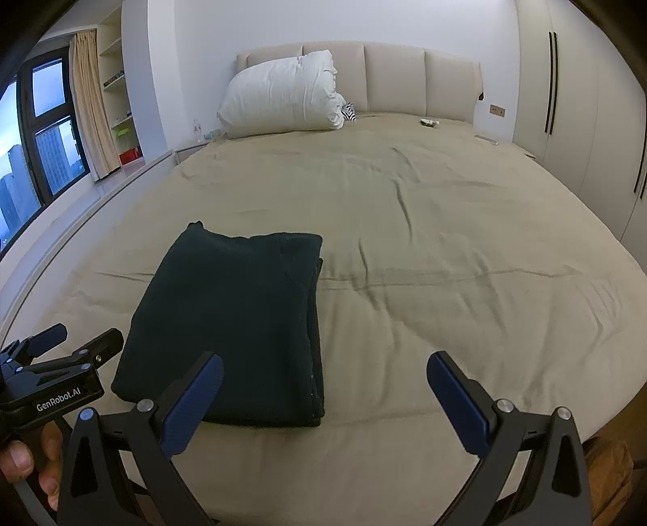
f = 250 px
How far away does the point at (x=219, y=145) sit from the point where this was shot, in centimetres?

Roughly 101.3 centimetres.

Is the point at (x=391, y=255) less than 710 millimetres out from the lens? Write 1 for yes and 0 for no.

1

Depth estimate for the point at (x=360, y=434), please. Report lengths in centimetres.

Roughly 18.3 centimetres.

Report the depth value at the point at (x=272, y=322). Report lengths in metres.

Roughly 0.232 metres.

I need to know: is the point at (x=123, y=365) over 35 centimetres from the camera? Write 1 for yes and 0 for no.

0

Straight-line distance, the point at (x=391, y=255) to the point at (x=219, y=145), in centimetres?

Roughly 110.1 centimetres.

